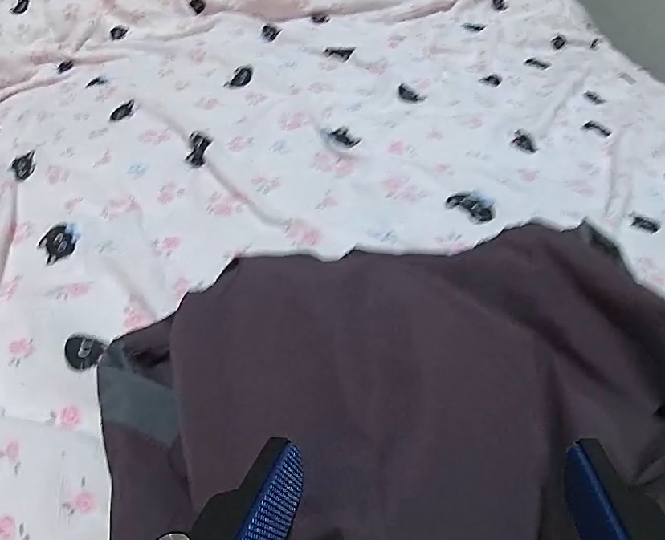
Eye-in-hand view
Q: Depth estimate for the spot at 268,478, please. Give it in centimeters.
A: Roughly 9 centimeters
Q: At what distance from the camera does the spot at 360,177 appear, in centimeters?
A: Roughly 35 centimeters
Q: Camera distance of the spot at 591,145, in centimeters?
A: Roughly 44 centimeters
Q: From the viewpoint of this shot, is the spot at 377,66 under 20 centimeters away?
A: Nope
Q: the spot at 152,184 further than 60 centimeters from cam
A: Nope
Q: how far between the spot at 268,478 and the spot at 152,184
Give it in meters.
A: Roughly 0.30 meters
